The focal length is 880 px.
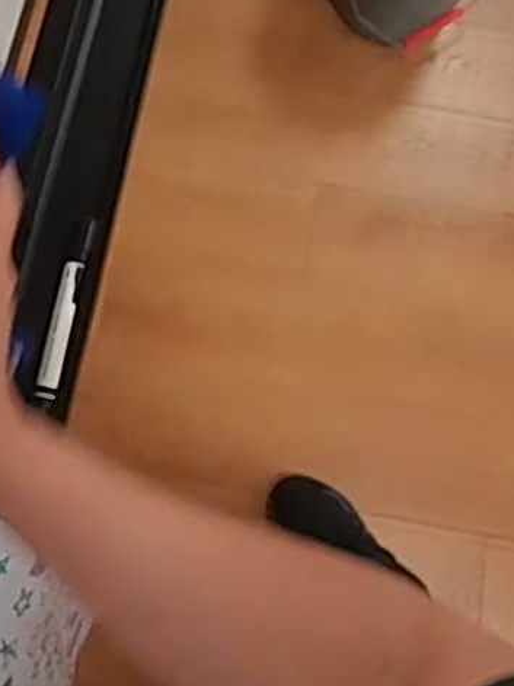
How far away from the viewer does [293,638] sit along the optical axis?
1.225 ft

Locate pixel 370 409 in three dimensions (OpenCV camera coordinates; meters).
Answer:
(0.156, 0.091, 1.253)

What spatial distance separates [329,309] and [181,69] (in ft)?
1.389

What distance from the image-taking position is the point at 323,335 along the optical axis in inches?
50.17

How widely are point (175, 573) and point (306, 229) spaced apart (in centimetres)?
96.9

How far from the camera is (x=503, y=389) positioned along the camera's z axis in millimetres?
1289

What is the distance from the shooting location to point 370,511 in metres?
1.227

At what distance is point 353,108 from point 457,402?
46.9cm

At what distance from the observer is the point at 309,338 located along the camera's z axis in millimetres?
1274

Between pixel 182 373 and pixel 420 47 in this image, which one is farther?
pixel 420 47

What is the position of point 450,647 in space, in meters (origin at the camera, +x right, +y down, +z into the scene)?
(0.075, 0.118, 0.367)

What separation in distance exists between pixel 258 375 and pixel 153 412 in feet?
0.517

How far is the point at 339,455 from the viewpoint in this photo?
124.2 cm

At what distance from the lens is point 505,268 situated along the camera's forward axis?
1.313m

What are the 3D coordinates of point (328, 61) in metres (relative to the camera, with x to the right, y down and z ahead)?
(0.113, -0.441, 1.362)

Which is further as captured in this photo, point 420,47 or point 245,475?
point 420,47

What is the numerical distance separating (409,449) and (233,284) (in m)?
0.334

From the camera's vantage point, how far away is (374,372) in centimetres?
126.5

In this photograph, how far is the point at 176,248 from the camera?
1.272 m

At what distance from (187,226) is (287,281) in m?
0.167
